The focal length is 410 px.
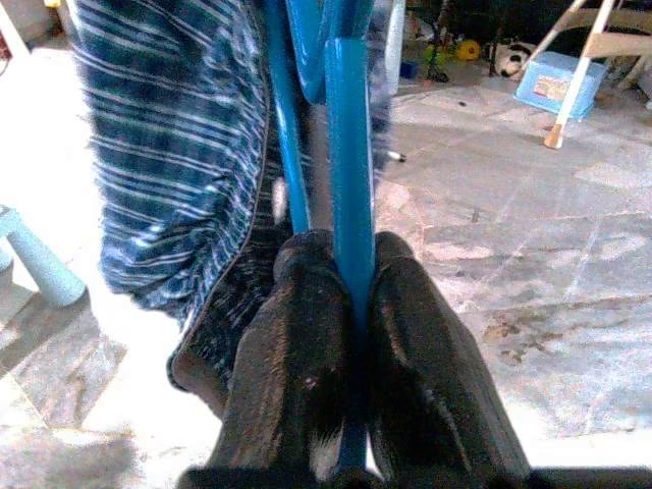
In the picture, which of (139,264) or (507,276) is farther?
(507,276)

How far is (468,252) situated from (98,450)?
0.97 metres

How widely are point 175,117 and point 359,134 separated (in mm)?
136

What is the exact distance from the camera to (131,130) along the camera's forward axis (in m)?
0.18

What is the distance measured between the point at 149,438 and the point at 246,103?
2.726 ft

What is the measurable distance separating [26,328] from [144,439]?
420 mm

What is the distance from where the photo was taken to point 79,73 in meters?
0.17

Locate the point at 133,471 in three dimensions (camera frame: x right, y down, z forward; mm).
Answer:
(-352, 427, 762)

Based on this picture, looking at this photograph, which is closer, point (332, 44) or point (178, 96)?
point (332, 44)

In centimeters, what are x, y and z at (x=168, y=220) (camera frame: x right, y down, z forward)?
(-7.5, -1.0, 20.0)

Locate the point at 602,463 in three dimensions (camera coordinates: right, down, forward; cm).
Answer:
(51.4, 41.0, 75.9)

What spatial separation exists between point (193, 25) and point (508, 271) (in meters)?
1.08

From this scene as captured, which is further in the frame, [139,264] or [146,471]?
[146,471]

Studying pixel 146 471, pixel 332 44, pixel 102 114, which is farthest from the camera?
pixel 146 471

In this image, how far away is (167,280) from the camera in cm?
21.5

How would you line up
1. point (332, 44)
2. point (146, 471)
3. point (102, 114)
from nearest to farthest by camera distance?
point (332, 44) → point (102, 114) → point (146, 471)

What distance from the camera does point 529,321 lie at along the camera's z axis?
96.9 cm

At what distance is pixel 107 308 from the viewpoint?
100.0 cm

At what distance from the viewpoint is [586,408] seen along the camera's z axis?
82.7 centimetres

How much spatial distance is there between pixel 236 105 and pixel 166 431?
0.82 meters

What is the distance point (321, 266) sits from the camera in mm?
75

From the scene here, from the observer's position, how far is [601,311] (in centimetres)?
99.2

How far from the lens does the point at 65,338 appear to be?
3.098 ft
